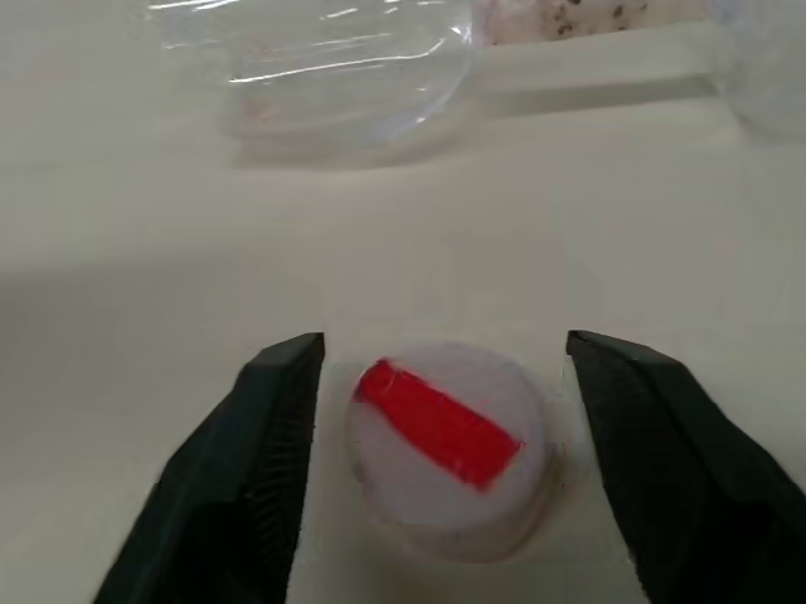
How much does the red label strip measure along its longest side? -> Roughly 1.2 inches
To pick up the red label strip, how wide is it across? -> Roughly 0.4 inches
